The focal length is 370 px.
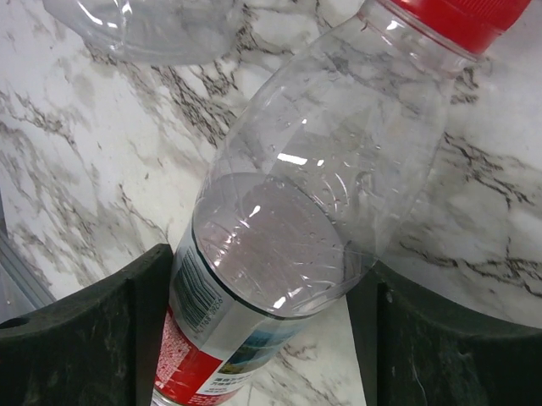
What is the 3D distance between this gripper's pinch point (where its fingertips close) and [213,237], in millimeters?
41

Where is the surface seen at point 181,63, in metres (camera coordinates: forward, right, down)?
(0.186, -0.045, -0.071)

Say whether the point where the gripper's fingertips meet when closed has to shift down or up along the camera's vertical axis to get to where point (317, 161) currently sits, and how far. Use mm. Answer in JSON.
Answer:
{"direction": "up", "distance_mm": 32}

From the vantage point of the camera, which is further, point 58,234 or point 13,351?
point 58,234

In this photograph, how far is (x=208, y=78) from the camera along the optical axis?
17.8cm

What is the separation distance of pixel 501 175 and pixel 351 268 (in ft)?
0.180

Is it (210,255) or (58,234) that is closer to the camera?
(210,255)

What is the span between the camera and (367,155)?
113 mm

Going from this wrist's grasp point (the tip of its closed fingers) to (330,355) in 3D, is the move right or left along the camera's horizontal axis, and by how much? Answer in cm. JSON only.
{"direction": "right", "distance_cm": 3.5}

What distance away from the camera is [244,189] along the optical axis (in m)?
0.112

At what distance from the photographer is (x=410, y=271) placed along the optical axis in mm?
141

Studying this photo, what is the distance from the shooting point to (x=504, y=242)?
11.8cm

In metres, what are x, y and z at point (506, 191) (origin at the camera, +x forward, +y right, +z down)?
(0.113, 0.074, -0.004)

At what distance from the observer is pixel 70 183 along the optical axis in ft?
1.021

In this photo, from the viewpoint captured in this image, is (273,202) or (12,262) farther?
(12,262)

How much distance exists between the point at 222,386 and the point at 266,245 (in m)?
0.068

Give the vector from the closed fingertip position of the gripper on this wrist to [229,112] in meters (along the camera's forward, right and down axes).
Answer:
(0.027, -0.015, -0.062)

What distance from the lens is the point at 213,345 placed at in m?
0.122

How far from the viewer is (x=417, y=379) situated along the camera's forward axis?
7.1 centimetres

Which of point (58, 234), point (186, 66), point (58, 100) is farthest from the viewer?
point (58, 234)

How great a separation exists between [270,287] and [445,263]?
0.068m

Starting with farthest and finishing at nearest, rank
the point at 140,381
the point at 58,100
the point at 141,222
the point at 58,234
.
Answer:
the point at 58,234 → the point at 58,100 → the point at 141,222 → the point at 140,381

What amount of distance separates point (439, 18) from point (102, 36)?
7.73 inches

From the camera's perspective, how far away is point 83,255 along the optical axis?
338 mm

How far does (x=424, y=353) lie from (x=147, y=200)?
0.209 m

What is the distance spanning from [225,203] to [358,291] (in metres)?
0.051

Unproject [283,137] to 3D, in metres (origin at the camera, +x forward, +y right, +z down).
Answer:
(0.114, 0.004, -0.020)
